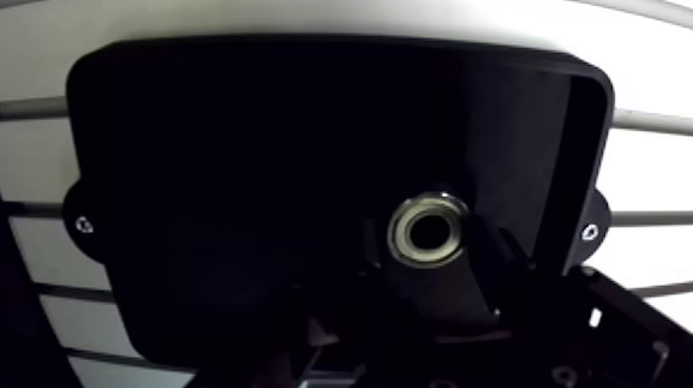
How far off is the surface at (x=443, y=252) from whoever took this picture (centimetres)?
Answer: 17.8cm
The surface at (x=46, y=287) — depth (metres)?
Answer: 0.210m
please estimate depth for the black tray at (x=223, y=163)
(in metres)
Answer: 0.160m
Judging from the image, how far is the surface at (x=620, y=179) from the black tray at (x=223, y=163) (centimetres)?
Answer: 17.0cm
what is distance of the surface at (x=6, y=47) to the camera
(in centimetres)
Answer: 14.7cm
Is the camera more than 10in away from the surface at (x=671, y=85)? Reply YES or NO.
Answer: NO
